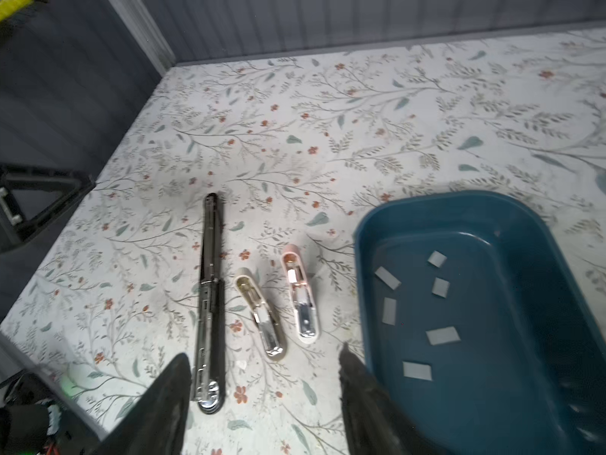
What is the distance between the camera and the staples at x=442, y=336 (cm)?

29.0 centimetres.

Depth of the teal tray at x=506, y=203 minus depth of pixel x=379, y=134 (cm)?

-14.6 centimetres.

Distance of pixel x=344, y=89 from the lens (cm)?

48.1 centimetres.

